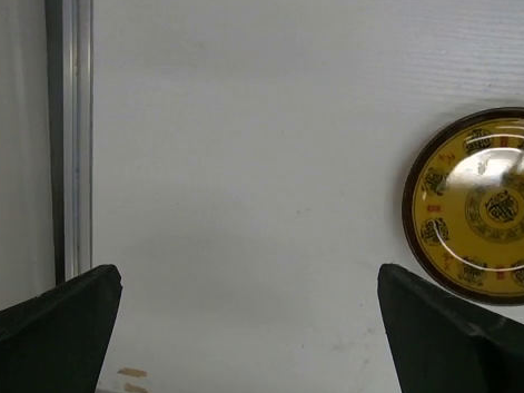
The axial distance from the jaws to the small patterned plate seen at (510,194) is 15 centimetres.
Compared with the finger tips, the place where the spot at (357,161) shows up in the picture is higher.
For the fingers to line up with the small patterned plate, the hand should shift 20 centimetres right.
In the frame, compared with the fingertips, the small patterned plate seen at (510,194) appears higher.
